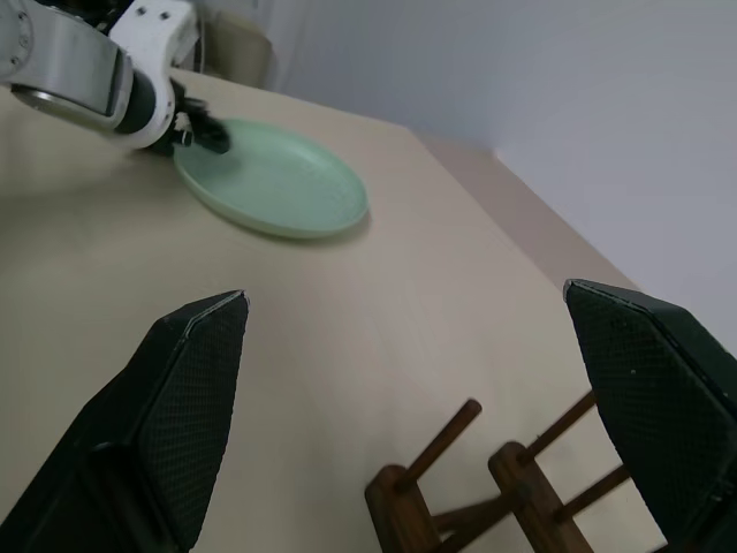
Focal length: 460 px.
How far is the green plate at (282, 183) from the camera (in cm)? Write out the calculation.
True size ≈ 19.0 cm
Endpoints: (178, 149), (365, 211)
Size in the image = √((365 - 178)² + (211 - 149)²) = 197 px
Distance from the camera = focal length × true size / size in the image = 460 × 19.0 / 197 = 44.4 cm
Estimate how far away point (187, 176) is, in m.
0.39
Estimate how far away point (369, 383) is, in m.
0.32
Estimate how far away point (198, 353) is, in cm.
7.4
